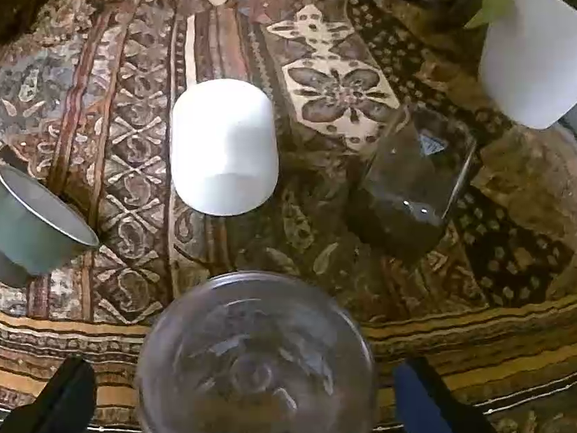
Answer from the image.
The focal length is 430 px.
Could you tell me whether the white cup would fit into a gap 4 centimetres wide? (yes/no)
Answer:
no
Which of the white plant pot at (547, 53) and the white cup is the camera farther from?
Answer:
the white plant pot
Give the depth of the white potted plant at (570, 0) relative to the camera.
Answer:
25.4 centimetres
